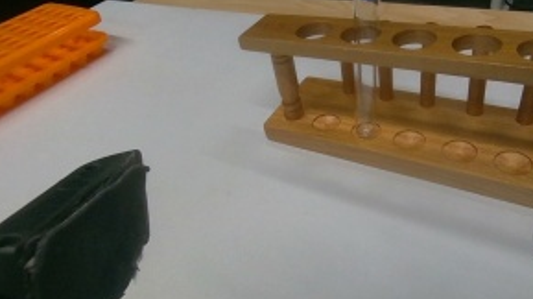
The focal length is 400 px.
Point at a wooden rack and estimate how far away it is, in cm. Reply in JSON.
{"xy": [473, 146], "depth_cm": 24.0}
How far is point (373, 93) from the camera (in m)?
0.248
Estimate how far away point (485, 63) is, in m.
0.182
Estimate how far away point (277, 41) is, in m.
0.234
